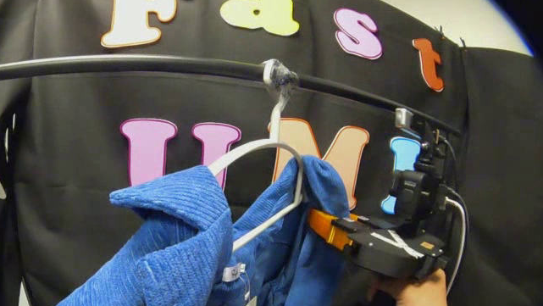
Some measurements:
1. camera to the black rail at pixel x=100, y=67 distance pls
17.3 cm
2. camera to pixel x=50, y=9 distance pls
51.2 cm
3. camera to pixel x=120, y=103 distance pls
58.9 cm
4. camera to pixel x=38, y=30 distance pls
49.9 cm
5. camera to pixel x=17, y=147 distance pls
46.4 cm
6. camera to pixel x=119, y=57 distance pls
18.0 cm
